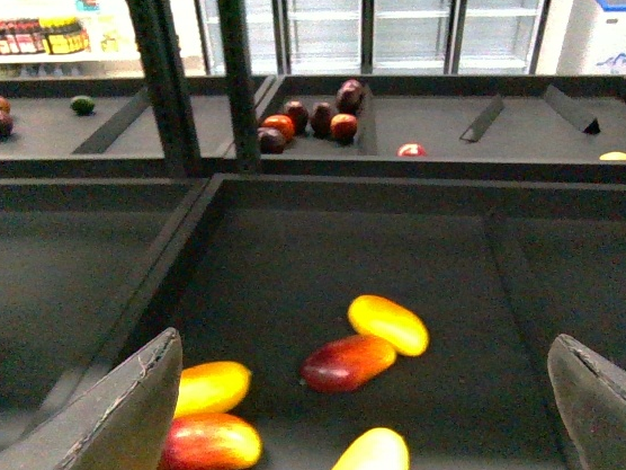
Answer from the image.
Please compute the straight-line distance between the red mango near column 349, row 362 and the yellow-orange mango near column 386, row 325.
88 mm.
What distance is the surface at column 162, row 82 from the camera at?
822 mm.
Based on this photo, what's the distance between the surface at column 162, row 82 and the surface at column 312, row 364?
583 mm.
Find the depth of the red mango near column 349, row 362.
536 mm.
Determine whether the yellow-orange mango near column 386, row 325 is positioned at a distance of less than 1000 mm from the camera.
Yes.
How far is the surface at column 182, row 169 from where the picture was taken?
907 mm.
Camera distance of the surface at column 427, row 348?
605 mm.
What's farther from the viewpoint: the surface at column 296, row 399 or the surface at column 186, row 218?
The surface at column 186, row 218.
